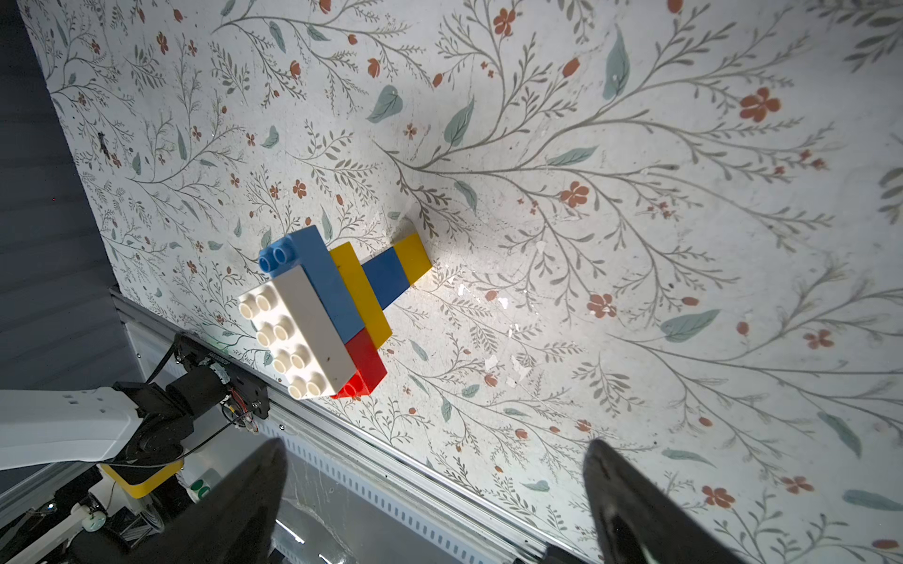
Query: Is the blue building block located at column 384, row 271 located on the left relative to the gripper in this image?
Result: yep
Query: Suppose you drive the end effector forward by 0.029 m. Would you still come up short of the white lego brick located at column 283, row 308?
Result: yep
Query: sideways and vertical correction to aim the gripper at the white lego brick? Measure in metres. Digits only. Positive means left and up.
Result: (0.077, 0.005)
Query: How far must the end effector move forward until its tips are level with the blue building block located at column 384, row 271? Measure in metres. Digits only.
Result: 0.136
